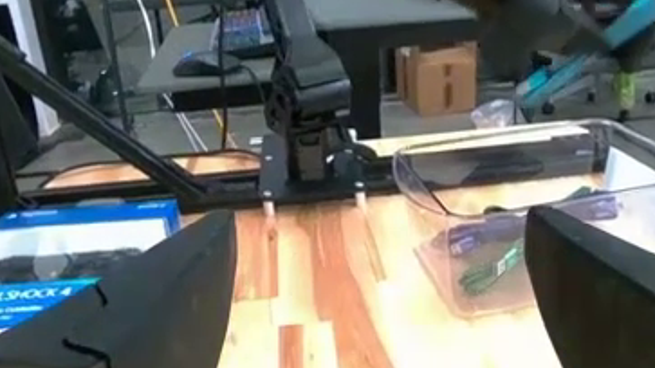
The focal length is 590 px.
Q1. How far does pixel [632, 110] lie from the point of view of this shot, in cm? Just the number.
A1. 315

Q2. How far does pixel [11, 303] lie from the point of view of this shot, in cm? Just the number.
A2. 43

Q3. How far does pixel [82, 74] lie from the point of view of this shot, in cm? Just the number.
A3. 355

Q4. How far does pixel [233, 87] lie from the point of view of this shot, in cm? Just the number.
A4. 98

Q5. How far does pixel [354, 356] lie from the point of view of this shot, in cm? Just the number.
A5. 46

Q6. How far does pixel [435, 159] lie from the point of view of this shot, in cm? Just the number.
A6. 66

